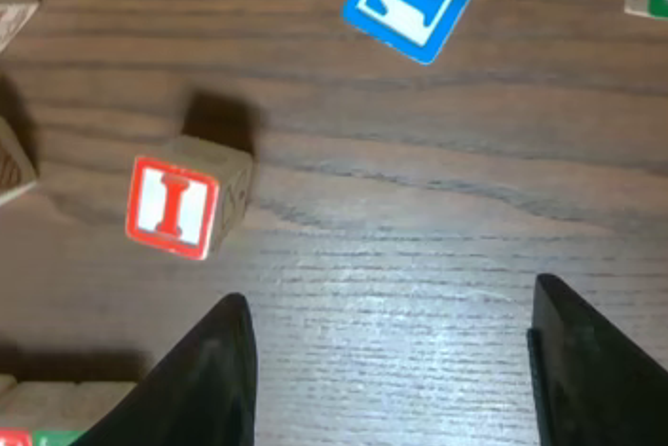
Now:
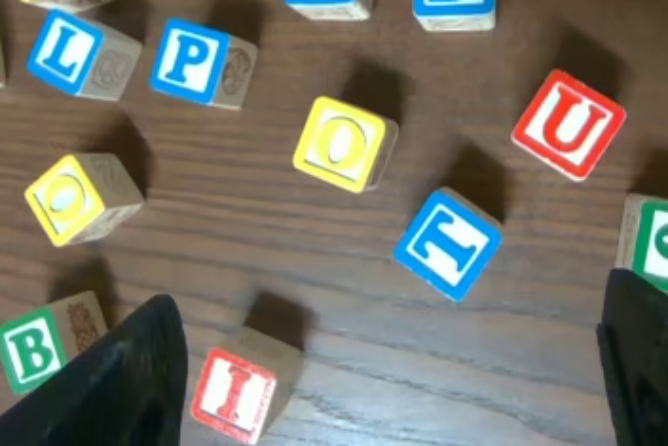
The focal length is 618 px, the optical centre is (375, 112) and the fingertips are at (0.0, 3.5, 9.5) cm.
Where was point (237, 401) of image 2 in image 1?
[177, 213]
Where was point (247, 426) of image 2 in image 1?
[194, 239]
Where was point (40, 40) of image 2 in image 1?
out of view
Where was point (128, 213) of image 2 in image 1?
[20, 17]
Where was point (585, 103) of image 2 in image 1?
out of view
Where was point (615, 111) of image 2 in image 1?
out of view
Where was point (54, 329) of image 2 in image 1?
out of view
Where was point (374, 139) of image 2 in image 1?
out of view
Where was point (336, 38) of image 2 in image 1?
out of view
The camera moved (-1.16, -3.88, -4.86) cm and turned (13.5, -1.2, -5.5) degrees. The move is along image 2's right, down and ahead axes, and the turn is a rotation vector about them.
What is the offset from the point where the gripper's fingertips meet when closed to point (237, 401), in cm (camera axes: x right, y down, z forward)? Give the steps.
Same point in image 1: (177, 213)
Lens distortion: small
Corrected for the turn = (177, 213) rotated by (-13.5, 1.2, 5.5) degrees = (162, 349)
Parallax in x = 162 - 237 = -75 px
Pixels from centre = 162 - 375 = -213 px
Depth = (focal length · move right - pixels from centre · move ahead) / parallax = (618 · (-1.16) - (-213) · (-4.86)) / (-75) = (-716.88 - 1035.18) / (-75) = -1752.06 / (-75) = 23.4 cm
Right of the camera = (x - centre x) · depth / focal length = (237 - 375) · 23.4 / 618 = -5.2 cm
Down from the camera = (y - centre y) · depth / focal length = (401 - 112) · 23.4 / 618 = 10.9 cm
Offset = (right, down, depth) - fingertips = (-5.2, 10.9, 23.4) - (0.0, 3.5, 9.5) = (-5.2, 7.4, 13.9) cm
Would the fingertips close on that exact spot? no
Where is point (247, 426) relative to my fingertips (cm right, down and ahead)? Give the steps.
Same point in image 1: (194, 239)
Lens distortion: small
Corrected for the turn = (194, 239) rotated by (-13.5, 1.2, 5.5) degrees = (175, 381)
Parallax in x = 175 - 247 = -72 px
Pixels from centre = 175 - 375 = -200 px
Depth = (focal length · move right - pixels from centre · move ahead) / parallax = (618 · (-1.16) - (-200) · (-4.86)) / (-72) = (-716.88 - 972) / (-72) = -1688.88 / (-72) = 23.5 cm
Right of the camera = (x - centre x) · depth / focal length = (247 - 375) · 23.5 / 618 = -4.9 cm
Down from the camera = (y - centre y) · depth / focal length = (426 - 112) · 23.5 / 618 = 11.9 cm
Offset = (right, down, depth) - fingertips = (-4.9, 11.9, 23.5) - (0.0, 3.5, 9.5) = (-4.9, 8.4, 14.0) cm
Would the fingertips close on that exact spot? no
